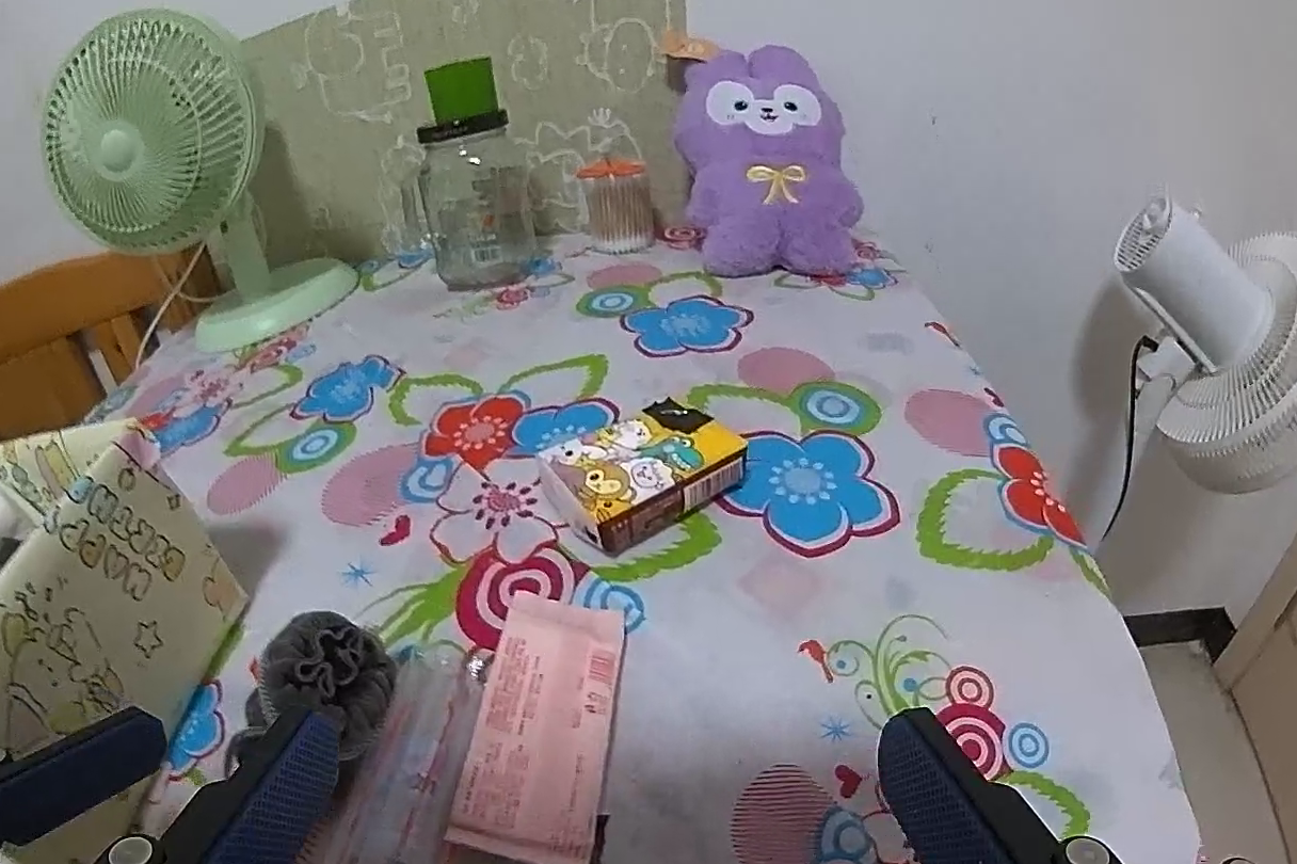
the pink packet real width: 3.9 cm
viewer distance to the purple plush toy: 42.1 cm
est. distance the purple plush toy seen at (757, 129) to the pink packet seen at (532, 780): 46.5 cm
